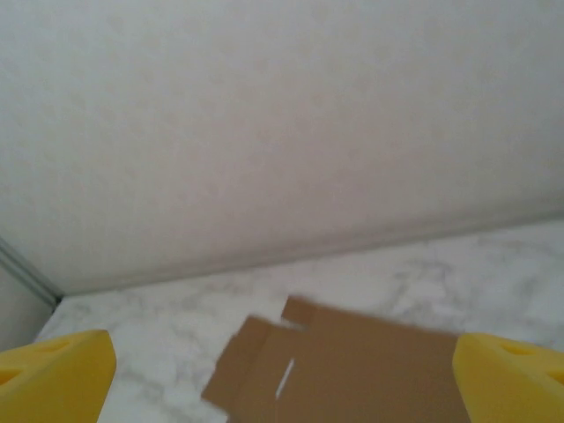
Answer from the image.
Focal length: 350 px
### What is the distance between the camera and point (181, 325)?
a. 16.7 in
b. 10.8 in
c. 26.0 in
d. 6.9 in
c. 26.0 in

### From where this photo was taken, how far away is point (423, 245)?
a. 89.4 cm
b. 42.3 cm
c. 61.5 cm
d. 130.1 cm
c. 61.5 cm

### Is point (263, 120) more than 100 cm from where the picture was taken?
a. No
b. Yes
a. No

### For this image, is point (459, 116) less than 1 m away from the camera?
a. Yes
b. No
a. Yes

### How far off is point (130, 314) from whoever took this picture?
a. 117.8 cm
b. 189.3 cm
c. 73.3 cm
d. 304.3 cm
c. 73.3 cm

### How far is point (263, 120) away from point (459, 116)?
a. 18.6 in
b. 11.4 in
b. 11.4 in

